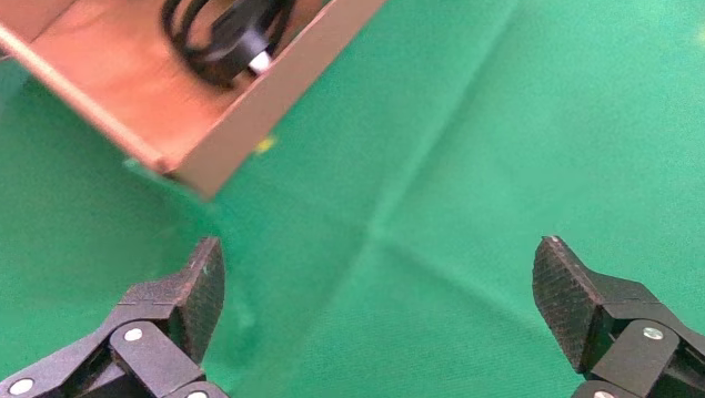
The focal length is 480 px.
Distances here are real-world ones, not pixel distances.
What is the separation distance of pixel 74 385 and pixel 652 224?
0.810 ft

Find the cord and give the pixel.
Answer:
(224, 20)

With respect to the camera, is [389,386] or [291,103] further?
[291,103]

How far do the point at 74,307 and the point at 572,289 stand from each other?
25.1cm

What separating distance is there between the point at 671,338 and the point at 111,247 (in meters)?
0.262

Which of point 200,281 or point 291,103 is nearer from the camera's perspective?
point 200,281

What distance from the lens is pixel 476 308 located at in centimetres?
23.3

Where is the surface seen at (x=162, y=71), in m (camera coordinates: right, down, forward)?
(-0.116, -0.078, 0.298)

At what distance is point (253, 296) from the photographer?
24.9 cm

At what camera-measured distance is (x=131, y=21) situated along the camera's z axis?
12.32 inches

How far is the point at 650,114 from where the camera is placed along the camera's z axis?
0.250m

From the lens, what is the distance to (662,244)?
9.08 inches

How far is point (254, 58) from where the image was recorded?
279 mm

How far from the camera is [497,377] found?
0.222 meters

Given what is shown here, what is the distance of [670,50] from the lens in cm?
25.9

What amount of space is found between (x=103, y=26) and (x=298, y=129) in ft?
0.507

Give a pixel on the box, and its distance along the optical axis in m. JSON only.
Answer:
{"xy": [101, 61], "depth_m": 0.307}

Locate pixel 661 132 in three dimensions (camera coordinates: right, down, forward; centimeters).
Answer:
(15.7, -3.4, 24.7)

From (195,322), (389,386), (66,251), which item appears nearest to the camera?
(195,322)
